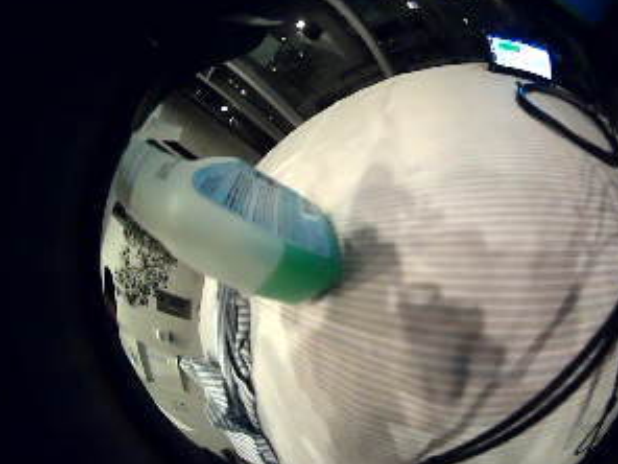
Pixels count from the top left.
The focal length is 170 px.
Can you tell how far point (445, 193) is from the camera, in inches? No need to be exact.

The camera is 4 in from point (445, 193).

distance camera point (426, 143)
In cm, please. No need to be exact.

Around 12 cm.

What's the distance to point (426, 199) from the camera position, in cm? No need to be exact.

Roughly 10 cm from the viewpoint.

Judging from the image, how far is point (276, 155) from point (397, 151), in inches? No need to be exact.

Around 18 in.

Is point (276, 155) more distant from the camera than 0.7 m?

no

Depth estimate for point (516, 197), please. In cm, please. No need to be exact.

Point (516, 197) sits about 5 cm away.

